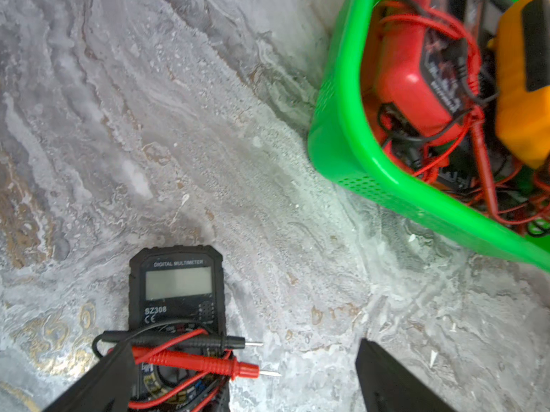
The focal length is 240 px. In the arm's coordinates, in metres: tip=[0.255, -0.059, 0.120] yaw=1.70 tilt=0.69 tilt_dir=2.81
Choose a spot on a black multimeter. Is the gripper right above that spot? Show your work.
Black multimeter: pixel (177, 291)
Where the gripper would land: (207, 308)
Gap right in the image ≈ -0.021 m
Gap up in the image ≈ 0.013 m
Image right, in the arm's axes = (cos(yaw), sin(yaw)) = (cos(1.70), sin(1.70)) = (-0.129, 0.992)
Image up, in the arm's axes = (-sin(yaw), cos(yaw)) = (-0.992, -0.129)
Move = gap right × image right + gap up × image up = -0.021 × (-0.129, 0.992) + 0.013 × (-0.992, -0.129) = (-0.010, -0.023) m
New position = tip + move = (0.255, -0.059) + (-0.010, -0.023) = (0.245, -0.082) m
Length of the move = √((-0.010)² + (-0.023)²) = 0.025 m
Lined up (within 0.02 m)? 0.025 ≥ 0.02, so no
